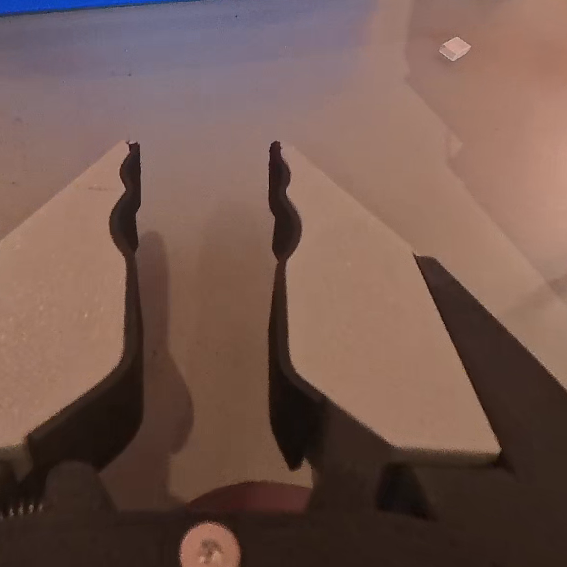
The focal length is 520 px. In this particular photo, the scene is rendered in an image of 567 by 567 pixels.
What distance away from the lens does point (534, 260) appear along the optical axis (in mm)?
259

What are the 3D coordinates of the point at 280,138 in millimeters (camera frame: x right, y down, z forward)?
(-3, -75, 255)

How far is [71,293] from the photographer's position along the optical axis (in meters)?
0.082

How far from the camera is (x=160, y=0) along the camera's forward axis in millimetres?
273

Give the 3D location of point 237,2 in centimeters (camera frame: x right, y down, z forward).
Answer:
(-2.9, -17.4, 29.5)

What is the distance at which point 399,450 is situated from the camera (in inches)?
2.76

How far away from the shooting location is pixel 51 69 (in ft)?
0.778

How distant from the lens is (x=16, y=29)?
0.796 feet

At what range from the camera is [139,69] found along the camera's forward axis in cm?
25.2

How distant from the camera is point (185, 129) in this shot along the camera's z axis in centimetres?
24.2

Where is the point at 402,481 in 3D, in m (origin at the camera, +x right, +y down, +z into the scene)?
(0.013, 0.022, 0.070)

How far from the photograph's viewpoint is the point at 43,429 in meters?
0.065
